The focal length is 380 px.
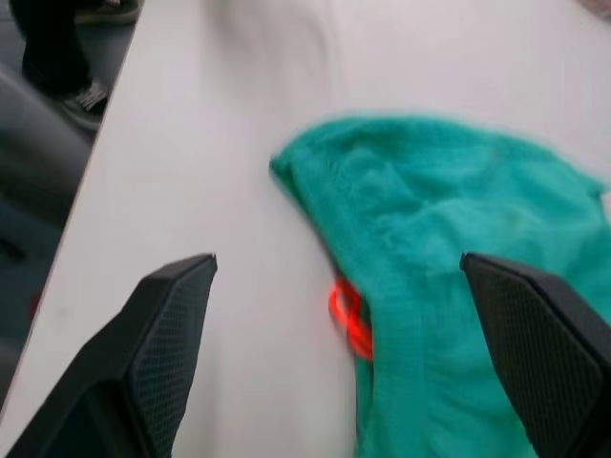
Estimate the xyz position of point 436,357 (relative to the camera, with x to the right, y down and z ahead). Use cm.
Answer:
(6.7, 6.3, 18.6)

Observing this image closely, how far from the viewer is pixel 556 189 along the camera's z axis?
0.968ft

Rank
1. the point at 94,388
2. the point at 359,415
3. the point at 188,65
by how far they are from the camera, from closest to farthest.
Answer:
the point at 94,388 → the point at 359,415 → the point at 188,65

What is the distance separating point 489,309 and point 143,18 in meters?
0.31

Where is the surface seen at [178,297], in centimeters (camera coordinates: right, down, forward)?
(-2.5, 1.4, 7.5)

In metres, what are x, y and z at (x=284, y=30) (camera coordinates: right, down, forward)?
(-0.015, -0.177, 0.332)

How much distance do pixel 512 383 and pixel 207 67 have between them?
0.28 meters

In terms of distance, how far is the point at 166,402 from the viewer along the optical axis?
0.07 meters

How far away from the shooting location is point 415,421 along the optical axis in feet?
0.56

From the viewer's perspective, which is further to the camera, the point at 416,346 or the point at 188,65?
the point at 188,65

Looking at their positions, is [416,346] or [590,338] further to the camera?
[416,346]

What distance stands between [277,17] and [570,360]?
353 millimetres

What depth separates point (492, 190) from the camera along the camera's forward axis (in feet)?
0.90

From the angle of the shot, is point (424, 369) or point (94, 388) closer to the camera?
point (94, 388)

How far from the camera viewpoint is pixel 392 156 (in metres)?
0.26

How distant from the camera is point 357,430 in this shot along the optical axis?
0.18 m

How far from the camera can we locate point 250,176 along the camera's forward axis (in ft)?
0.78

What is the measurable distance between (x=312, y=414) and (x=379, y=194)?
0.13 meters

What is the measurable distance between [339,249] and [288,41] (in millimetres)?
212

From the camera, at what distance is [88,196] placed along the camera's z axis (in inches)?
8.10

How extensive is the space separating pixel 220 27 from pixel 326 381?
0.918 feet

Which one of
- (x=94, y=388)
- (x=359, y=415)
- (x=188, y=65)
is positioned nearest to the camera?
(x=94, y=388)

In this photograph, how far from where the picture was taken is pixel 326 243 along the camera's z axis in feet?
0.76
